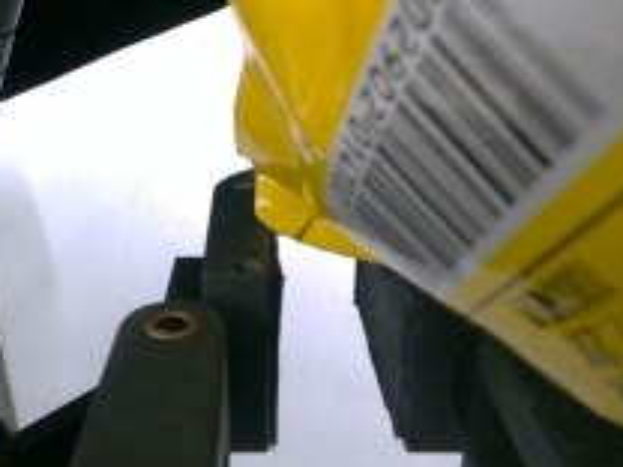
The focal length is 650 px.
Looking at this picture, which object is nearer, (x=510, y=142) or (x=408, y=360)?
(x=510, y=142)

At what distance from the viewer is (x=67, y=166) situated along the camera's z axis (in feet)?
1.069

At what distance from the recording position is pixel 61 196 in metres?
0.314

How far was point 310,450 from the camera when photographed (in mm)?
225

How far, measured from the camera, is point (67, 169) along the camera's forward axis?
325 mm

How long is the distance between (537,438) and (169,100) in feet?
1.029

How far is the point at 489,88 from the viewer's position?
0.165ft

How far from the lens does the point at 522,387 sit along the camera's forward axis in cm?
7.0

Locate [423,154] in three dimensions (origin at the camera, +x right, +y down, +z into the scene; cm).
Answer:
(1.0, -0.7, 6.0)

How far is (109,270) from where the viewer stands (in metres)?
0.283

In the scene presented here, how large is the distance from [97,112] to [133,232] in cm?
9.3

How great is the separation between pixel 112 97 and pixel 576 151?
1.123 feet

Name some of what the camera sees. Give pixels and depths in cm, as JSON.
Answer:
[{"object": "bag", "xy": [561, 55], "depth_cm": 4.5}]

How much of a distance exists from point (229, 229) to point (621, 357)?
0.176 feet

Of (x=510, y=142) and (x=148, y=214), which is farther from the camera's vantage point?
(x=148, y=214)

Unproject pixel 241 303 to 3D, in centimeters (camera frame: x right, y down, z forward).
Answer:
(-0.9, 0.9, 8.6)

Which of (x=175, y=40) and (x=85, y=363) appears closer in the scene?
(x=85, y=363)

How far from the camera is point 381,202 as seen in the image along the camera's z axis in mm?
69
